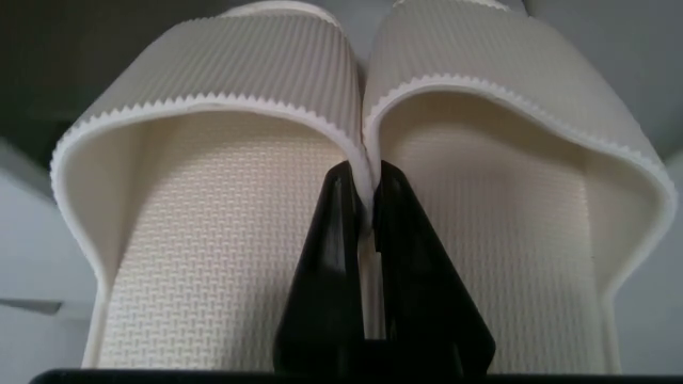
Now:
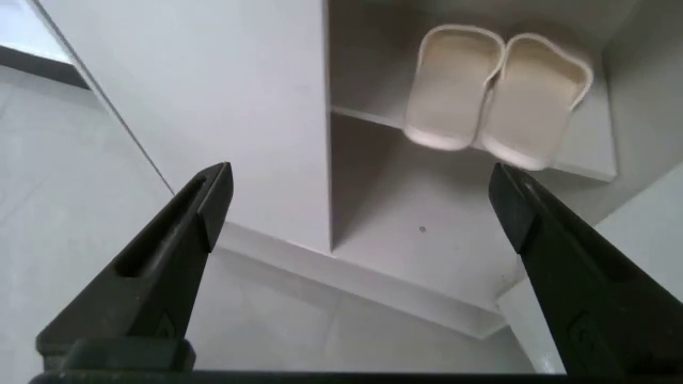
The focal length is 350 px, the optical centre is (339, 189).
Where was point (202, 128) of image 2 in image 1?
out of view
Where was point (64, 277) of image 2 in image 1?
out of view
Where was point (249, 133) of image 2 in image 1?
out of view
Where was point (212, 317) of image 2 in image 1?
out of view
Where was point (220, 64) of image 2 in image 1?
out of view
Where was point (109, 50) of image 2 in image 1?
out of view
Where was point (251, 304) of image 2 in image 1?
out of view
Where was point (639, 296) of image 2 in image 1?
on the gripper
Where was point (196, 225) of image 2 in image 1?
on the gripper
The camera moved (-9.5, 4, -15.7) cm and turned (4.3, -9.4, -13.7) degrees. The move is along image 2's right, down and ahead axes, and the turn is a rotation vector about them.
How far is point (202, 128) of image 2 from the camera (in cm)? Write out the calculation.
In image 1: out of view, so can't triangulate
Depth ≈ 36.7 cm
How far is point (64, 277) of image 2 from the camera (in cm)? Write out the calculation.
In image 1: out of view, so can't triangulate
Depth ≈ 66.1 cm
